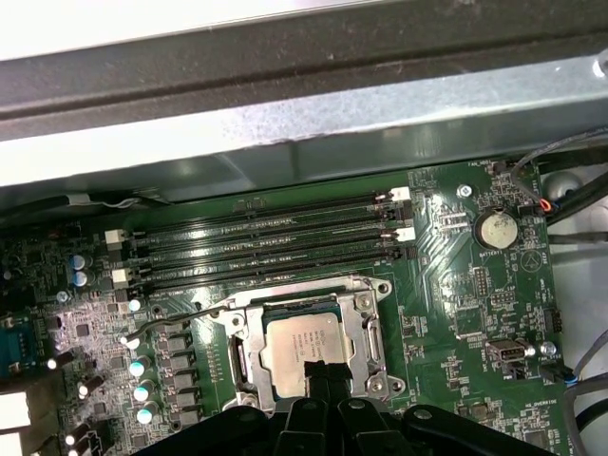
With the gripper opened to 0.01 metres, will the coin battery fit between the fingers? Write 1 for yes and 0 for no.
0

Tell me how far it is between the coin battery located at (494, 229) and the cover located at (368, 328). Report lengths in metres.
0.087 metres

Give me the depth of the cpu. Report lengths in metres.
0.200 metres

